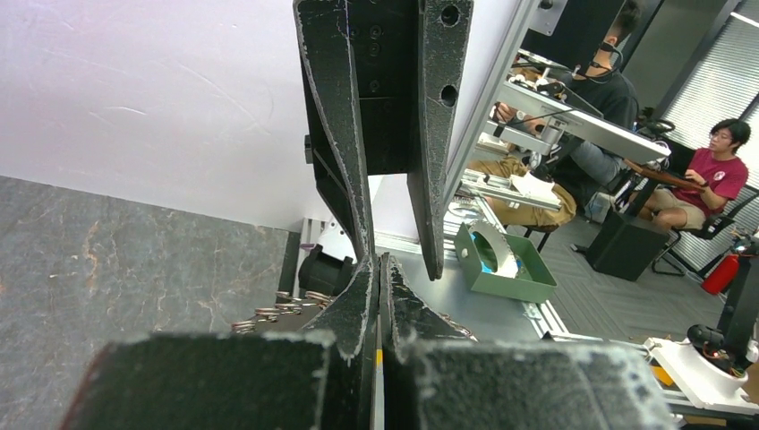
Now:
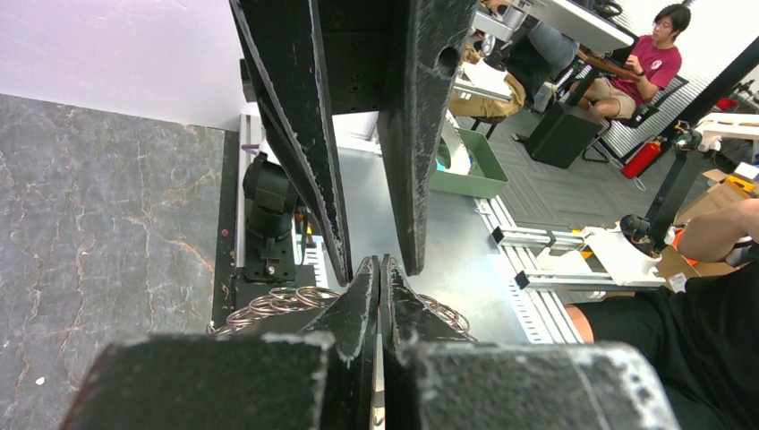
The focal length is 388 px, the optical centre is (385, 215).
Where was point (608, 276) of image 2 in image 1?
[682, 395]
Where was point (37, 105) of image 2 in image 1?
[147, 208]
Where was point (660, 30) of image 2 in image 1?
[717, 141]
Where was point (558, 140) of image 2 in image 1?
[621, 250]
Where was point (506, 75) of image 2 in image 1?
[553, 186]
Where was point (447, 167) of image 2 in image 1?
[494, 271]
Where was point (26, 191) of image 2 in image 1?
[126, 275]
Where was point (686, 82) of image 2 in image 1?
[757, 193]
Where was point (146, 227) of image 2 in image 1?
[212, 310]
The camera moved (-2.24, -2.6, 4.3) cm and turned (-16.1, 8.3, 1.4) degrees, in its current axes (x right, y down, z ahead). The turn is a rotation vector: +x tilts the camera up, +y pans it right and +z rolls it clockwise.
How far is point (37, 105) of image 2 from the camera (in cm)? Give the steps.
In image 1: (147, 208)
Lens distortion: small
Corrected for the turn = (147, 208) rotated by (16.1, -8.3, -1.4) degrees = (45, 96)
Disparity in y = 96 - 105 = -9 px, too small to triangulate
Depth ≈ 61.1 cm
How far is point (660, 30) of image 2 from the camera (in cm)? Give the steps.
In image 1: (717, 141)
Lens distortion: small
Corrected for the turn = (717, 141) rotated by (16.1, -8.3, -1.4) degrees = (652, 26)
Disparity in x = 652 - 660 = -8 px, too small to triangulate
Depth ≈ 298.1 cm
